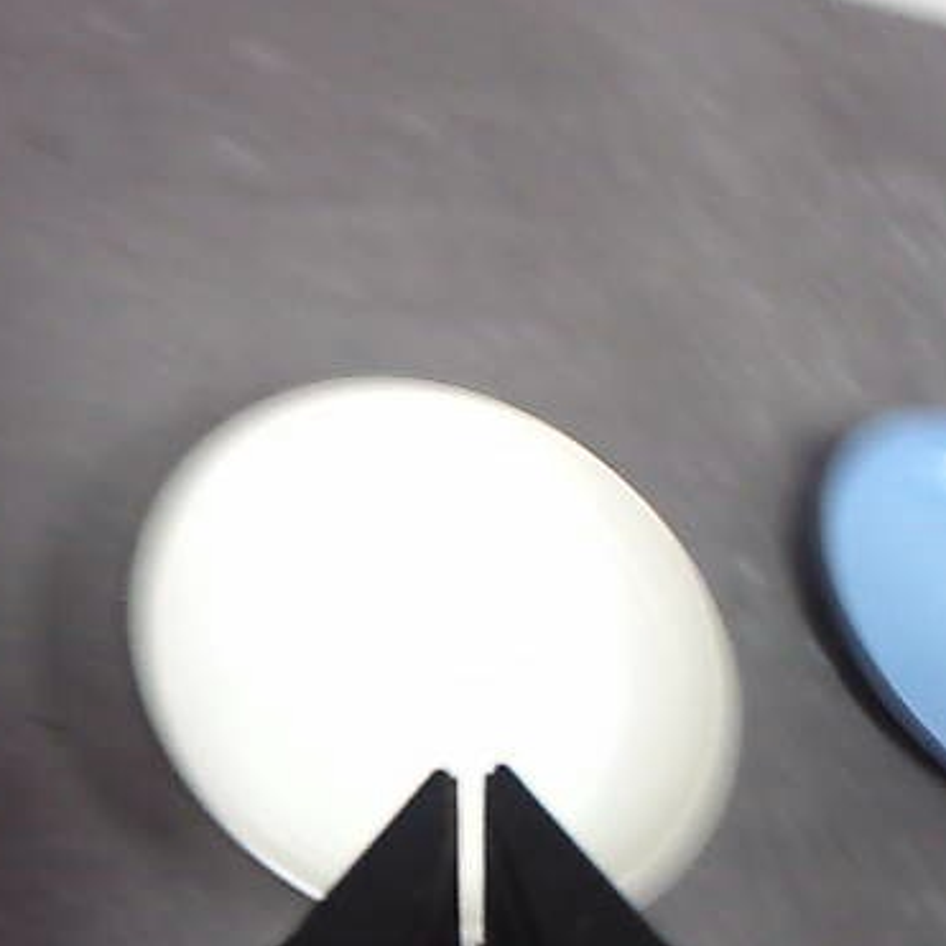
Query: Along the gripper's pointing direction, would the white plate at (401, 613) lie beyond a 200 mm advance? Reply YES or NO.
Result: YES.
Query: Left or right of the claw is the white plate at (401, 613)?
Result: Left.
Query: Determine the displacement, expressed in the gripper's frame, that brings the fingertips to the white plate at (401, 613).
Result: 26 mm to the left; 99 mm down; 261 mm forward.
